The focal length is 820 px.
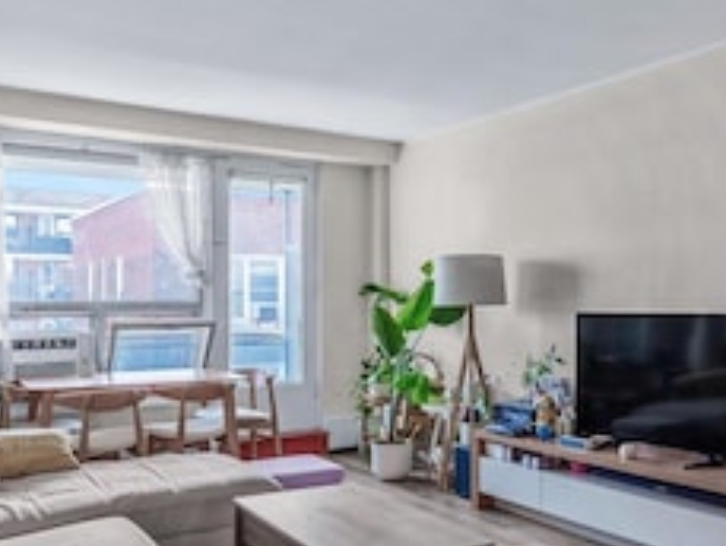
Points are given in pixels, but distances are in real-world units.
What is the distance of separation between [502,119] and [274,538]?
315 cm

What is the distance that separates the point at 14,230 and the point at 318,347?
212cm

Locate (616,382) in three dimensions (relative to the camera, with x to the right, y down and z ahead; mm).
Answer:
(1282, 548, 3874)

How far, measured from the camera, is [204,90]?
4.80m

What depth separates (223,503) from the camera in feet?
11.3

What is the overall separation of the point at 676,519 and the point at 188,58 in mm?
3119

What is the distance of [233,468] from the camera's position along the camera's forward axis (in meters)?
3.68

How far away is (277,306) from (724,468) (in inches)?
147

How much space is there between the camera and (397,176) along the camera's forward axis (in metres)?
6.25

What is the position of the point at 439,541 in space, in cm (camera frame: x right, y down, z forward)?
(26, 84, 250)

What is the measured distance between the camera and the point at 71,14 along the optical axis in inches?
143

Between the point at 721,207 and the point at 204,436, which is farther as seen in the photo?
the point at 204,436

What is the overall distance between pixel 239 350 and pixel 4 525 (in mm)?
3109

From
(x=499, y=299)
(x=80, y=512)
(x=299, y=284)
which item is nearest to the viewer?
(x=80, y=512)

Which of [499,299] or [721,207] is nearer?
[721,207]

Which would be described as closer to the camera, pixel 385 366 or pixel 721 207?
pixel 721 207

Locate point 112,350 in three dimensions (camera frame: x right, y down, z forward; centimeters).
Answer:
(-147, 50, 541)

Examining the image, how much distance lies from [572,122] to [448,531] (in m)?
2.69

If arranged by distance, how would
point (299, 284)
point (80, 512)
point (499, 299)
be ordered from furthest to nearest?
point (299, 284), point (499, 299), point (80, 512)

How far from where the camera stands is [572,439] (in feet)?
13.4

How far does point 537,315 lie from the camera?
4.75 metres

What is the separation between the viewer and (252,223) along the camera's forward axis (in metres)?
6.16

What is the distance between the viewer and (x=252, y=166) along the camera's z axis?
6.10 metres
